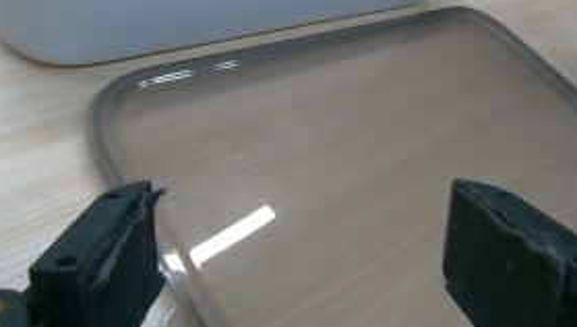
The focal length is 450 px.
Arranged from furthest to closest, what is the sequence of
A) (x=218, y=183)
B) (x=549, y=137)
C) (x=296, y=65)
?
(x=549, y=137) → (x=296, y=65) → (x=218, y=183)

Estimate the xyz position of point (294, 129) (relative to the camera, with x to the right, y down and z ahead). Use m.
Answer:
(0.003, -0.016, 0.214)

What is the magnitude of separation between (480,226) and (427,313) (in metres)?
0.100

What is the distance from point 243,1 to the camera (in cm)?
21.4

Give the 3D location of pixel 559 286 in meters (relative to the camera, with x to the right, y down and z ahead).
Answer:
(0.040, 0.018, 0.068)

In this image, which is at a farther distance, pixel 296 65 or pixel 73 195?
pixel 296 65

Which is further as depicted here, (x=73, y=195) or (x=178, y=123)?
(x=178, y=123)

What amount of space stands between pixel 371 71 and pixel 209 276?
0.166 metres

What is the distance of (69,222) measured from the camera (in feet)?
0.483

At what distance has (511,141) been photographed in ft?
0.899

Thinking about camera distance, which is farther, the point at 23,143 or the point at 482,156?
the point at 482,156

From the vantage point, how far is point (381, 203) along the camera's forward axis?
20.4cm

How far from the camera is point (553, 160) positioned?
277mm

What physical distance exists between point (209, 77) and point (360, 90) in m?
0.086

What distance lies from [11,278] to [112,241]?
8.2 centimetres

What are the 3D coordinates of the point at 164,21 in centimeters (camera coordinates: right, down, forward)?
(-5.4, -6.2, 19.5)

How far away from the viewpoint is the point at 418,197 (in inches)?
8.47

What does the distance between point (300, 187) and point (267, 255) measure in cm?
3.8

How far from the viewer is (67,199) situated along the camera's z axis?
0.500ft

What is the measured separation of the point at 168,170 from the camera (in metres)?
0.174

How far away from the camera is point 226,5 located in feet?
0.690

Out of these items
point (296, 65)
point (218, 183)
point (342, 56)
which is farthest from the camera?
point (342, 56)

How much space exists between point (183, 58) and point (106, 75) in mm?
38
